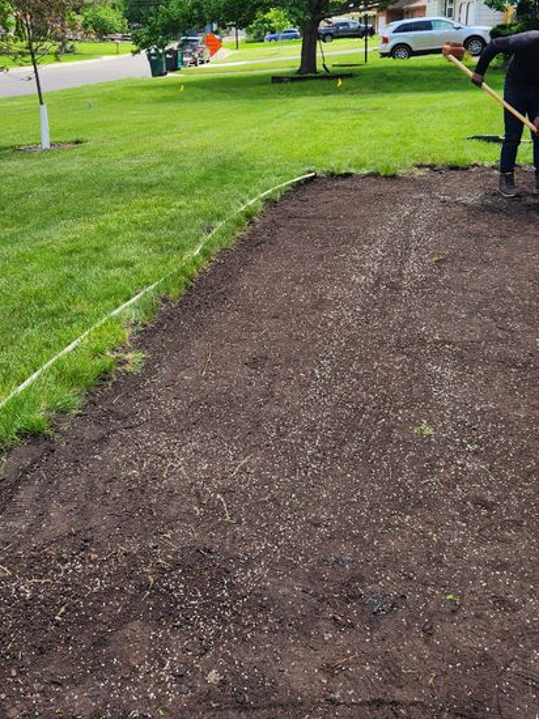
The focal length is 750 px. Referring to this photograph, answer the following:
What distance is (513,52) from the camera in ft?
23.5

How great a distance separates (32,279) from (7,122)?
11.3 meters

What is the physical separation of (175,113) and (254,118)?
2700 millimetres

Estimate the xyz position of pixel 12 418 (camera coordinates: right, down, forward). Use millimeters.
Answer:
(-1187, 267, 3457)

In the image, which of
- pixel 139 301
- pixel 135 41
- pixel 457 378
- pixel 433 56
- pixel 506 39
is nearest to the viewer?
pixel 457 378

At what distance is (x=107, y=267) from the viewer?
5.49 meters

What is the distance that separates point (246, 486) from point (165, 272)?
2.57m

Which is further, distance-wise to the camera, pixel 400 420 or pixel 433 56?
pixel 433 56

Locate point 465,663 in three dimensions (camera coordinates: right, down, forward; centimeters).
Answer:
(55, 85, 232)

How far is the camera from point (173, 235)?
6.22m

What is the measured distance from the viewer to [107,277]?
17.2ft

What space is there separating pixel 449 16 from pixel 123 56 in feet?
86.8

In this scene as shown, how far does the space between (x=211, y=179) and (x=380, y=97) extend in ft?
33.0

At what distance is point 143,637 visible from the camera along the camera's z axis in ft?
7.89

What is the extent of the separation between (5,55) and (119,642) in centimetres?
1139

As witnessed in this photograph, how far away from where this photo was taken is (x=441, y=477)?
316 centimetres

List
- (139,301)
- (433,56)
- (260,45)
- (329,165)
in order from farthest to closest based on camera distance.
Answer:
(260,45), (433,56), (329,165), (139,301)

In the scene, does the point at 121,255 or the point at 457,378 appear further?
the point at 121,255

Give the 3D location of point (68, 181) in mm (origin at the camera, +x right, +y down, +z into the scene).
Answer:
(-2385, -2116, 8555)

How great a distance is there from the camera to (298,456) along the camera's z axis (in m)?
3.32

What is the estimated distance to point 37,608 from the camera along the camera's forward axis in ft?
8.22

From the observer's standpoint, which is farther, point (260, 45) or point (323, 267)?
point (260, 45)

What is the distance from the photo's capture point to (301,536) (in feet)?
9.29
